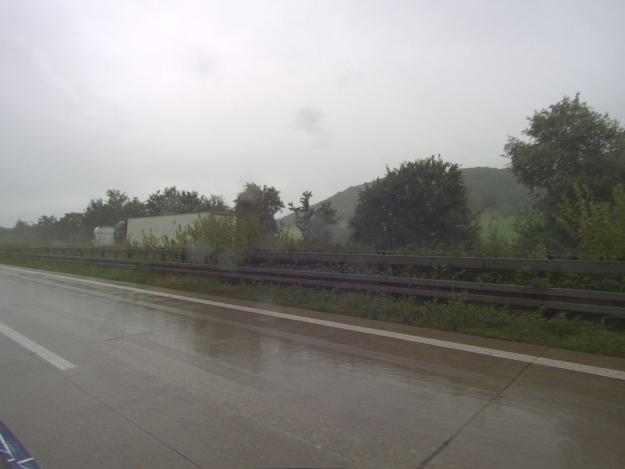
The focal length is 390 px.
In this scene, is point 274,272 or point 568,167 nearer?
point 274,272

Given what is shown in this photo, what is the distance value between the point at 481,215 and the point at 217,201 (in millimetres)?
33500

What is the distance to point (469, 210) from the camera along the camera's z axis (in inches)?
1425

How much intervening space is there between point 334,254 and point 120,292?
7165 mm

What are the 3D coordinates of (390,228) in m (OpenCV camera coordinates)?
(7.03, -0.50, 35.28)

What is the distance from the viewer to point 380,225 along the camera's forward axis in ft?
114

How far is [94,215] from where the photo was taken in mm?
73469

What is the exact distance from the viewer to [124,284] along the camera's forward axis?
1392 centimetres

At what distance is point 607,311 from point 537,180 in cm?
2765

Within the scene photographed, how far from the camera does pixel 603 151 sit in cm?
2628

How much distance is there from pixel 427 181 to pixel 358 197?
8.58 meters

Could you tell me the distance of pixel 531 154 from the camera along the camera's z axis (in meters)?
27.9

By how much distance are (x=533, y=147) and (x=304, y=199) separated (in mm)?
20829

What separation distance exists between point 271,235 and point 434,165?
25521mm

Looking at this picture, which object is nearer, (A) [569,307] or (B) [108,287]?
(A) [569,307]

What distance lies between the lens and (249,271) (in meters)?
10.3

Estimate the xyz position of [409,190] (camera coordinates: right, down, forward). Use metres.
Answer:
(8.25, -3.65, 33.42)

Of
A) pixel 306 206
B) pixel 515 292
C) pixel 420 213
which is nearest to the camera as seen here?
pixel 515 292

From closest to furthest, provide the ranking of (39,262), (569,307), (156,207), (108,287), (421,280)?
(569,307) < (421,280) < (108,287) < (39,262) < (156,207)

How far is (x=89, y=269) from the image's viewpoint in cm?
1735

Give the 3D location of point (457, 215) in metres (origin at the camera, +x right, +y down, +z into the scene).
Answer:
(11.97, -1.54, 32.53)

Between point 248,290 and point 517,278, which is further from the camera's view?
point 248,290

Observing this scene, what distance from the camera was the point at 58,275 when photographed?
1825 cm
